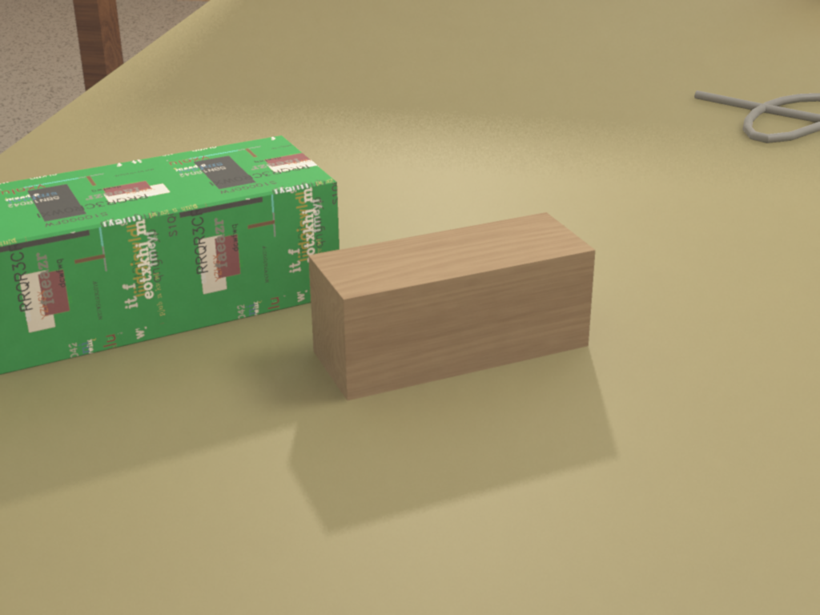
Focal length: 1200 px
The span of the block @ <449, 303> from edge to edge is 44 mm.
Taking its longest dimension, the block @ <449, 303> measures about 85 mm.
